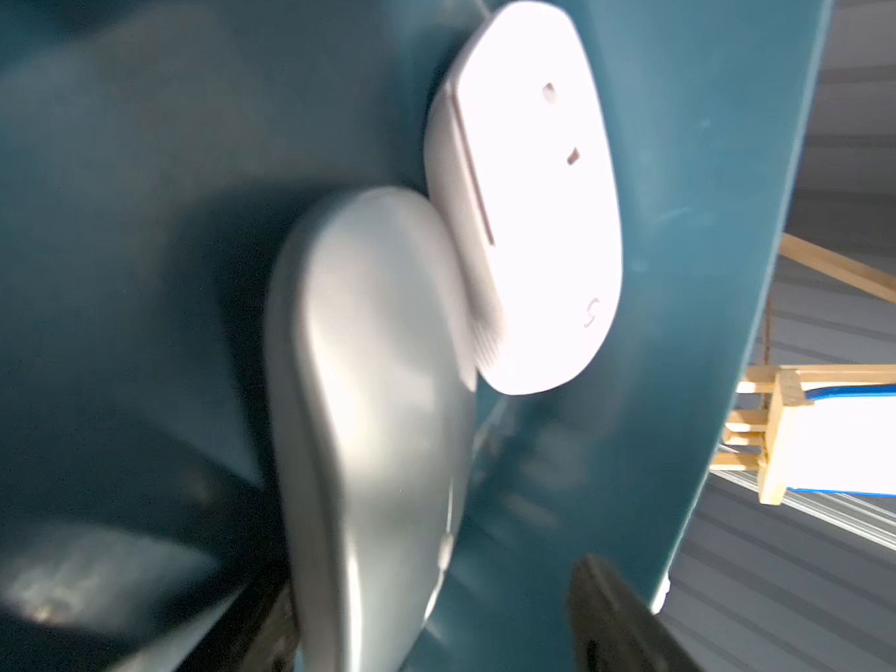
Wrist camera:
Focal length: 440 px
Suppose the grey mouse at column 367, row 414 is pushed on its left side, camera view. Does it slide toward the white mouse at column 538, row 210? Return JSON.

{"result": "yes"}

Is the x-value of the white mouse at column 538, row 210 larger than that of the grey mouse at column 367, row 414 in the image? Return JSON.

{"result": "yes"}

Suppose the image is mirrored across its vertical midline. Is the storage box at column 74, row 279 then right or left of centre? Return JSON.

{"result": "right"}

